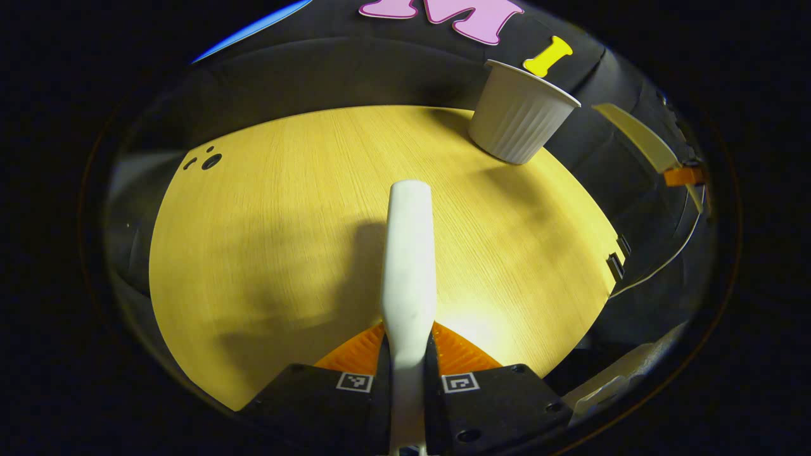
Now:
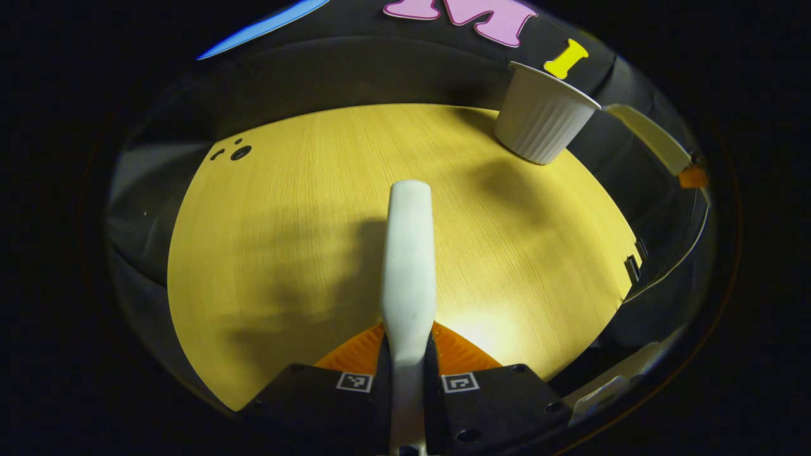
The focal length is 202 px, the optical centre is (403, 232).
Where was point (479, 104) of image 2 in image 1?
[454, 104]
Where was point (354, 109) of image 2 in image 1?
[325, 113]
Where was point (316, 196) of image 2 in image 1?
[284, 205]
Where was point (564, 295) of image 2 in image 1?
[550, 295]
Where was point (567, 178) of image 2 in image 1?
[544, 177]
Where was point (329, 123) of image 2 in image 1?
[299, 128]
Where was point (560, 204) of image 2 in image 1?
[539, 202]
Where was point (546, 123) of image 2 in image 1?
[522, 120]
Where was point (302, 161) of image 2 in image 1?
[270, 168]
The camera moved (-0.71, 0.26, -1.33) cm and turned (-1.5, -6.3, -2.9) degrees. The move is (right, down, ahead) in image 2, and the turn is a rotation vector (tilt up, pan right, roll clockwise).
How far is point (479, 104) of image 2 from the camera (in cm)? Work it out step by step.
Match in image 1: (454, 104)
Lens distortion: too large to triangulate
Depth by eye ~ 44.4 cm
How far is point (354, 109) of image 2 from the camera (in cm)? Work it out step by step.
Match in image 1: (325, 113)
Lens distortion: too large to triangulate
Depth by eye ~ 38.9 cm
